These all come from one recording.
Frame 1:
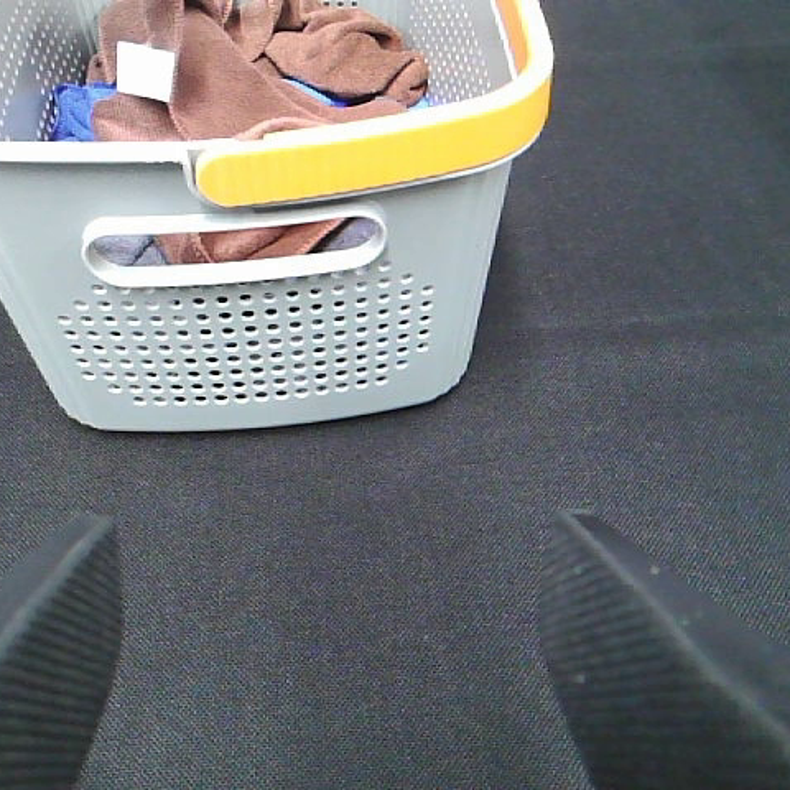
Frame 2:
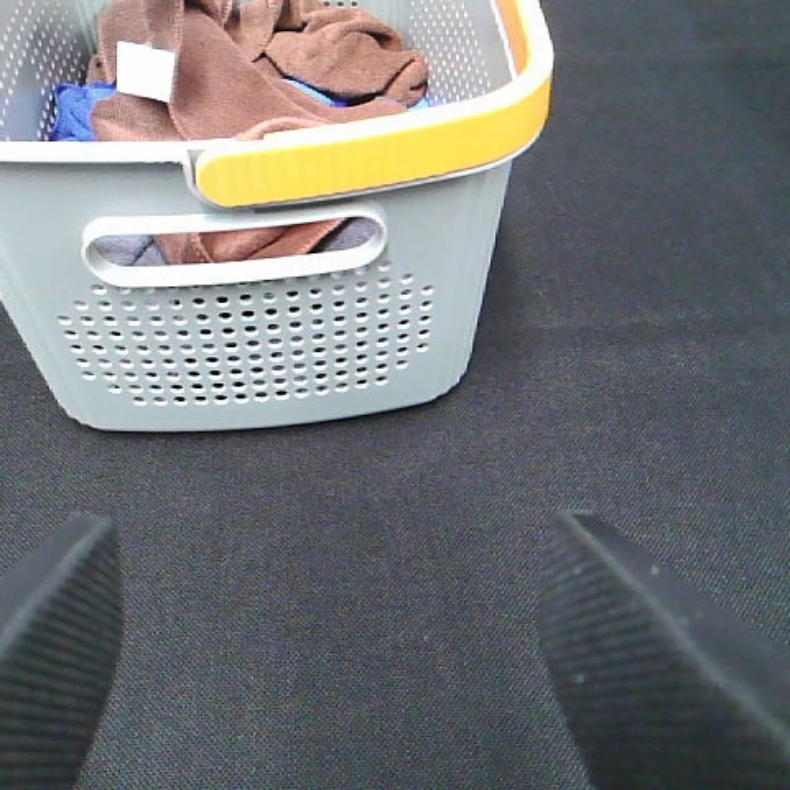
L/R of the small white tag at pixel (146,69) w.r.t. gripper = left
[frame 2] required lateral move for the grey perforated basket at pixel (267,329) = left
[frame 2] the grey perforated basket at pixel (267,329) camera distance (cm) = 37.2
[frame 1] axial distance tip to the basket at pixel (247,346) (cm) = 25.7
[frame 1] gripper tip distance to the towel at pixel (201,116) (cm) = 39.8
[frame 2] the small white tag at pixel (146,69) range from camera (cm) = 44.8
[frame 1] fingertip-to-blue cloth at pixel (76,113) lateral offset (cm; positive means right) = -14.8
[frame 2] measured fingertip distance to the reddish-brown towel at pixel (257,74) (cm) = 43.5
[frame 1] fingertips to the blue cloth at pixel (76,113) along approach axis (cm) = 42.1
